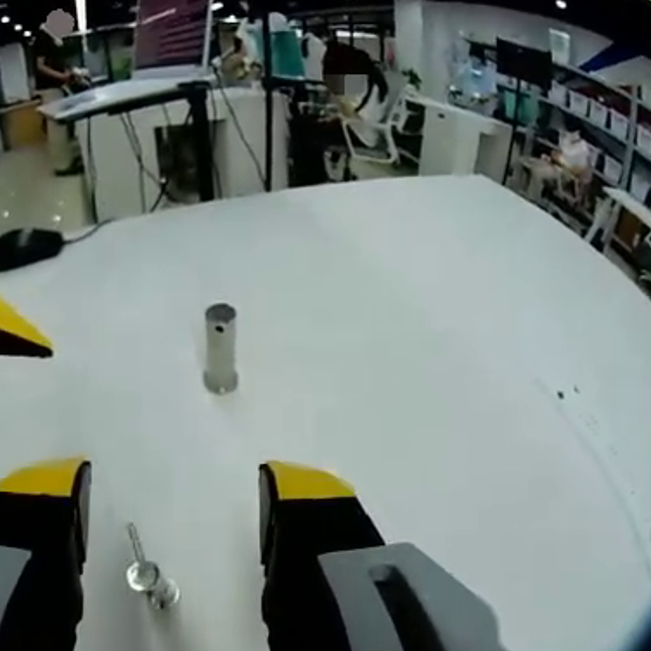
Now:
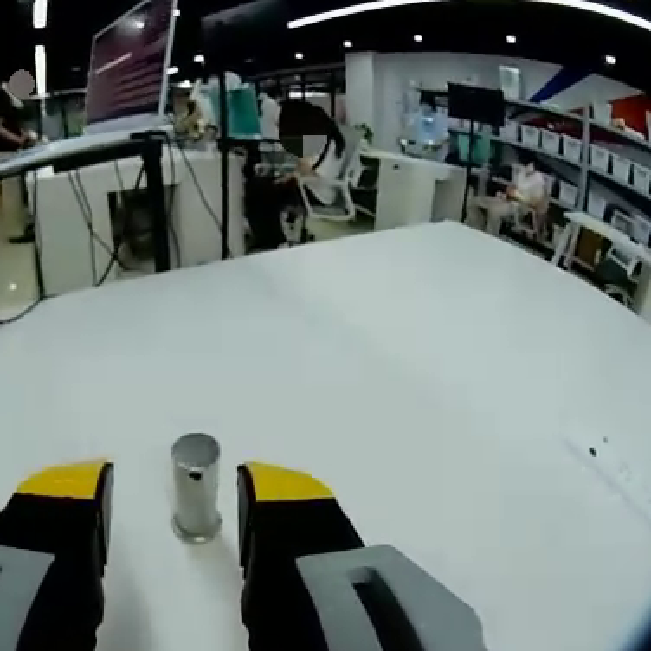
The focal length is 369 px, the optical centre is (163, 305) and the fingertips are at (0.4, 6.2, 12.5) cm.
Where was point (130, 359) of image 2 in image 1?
[178, 270]
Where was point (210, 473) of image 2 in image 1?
[229, 328]
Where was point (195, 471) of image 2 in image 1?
[219, 325]
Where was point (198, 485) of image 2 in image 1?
[221, 338]
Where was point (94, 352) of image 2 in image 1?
[149, 265]
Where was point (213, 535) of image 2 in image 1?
[233, 388]
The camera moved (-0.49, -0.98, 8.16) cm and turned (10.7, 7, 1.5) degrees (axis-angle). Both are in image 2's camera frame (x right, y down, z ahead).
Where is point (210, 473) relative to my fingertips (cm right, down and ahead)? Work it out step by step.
In image 1: (229, 328)
Lens distortion: too large to triangulate
Depth ≈ 13.2 cm
Right of the camera ≈ 1.8 cm
Down from the camera ≈ 6.5 cm
From the fingertips = (right, down, depth) − fingertips = (1.8, 6.5, 13.2) − (0.4, 6.2, 12.5) = (1.4, 0.3, 0.7) cm
Would the fingertips close on that exact spot? maybe
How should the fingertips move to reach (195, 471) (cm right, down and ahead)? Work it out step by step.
In image 1: (219, 325)
Lens distortion: too large to triangulate
Depth ≈ 12.9 cm
Right of the camera ≈ 1.2 cm
Down from the camera ≈ 6.3 cm
From the fingertips = (right, down, depth) − fingertips = (1.2, 6.3, 12.9) − (0.4, 6.2, 12.5) = (0.8, 0.1, 0.4) cm
Would the fingertips close on that exact spot? yes
